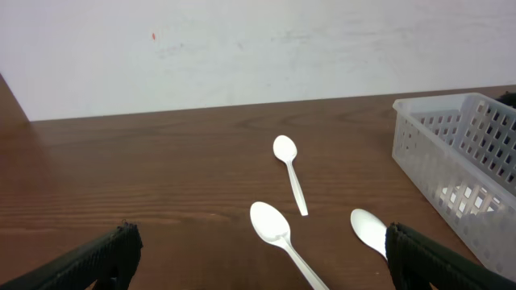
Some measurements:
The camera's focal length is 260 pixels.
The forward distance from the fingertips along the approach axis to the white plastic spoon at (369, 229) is 5.8 in.
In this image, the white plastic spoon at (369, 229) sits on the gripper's right.
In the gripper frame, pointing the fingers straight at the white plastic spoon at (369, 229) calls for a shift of 4.8 in to the right and 5.4 in down.
